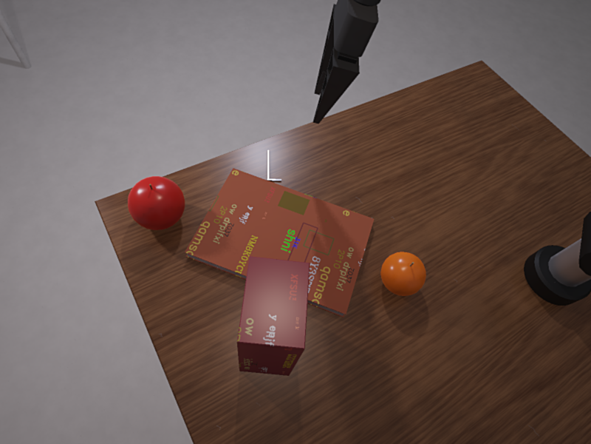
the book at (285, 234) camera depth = 0.59 m.
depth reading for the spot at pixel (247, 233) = 0.58 m.
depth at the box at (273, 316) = 0.38 m.
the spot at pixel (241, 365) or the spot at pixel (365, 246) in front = The spot at pixel (241, 365).
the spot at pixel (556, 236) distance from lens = 0.66 m.
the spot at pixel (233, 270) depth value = 0.55 m.
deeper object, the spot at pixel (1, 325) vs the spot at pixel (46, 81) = The spot at pixel (46, 81).
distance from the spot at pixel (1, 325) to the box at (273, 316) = 1.10 m.
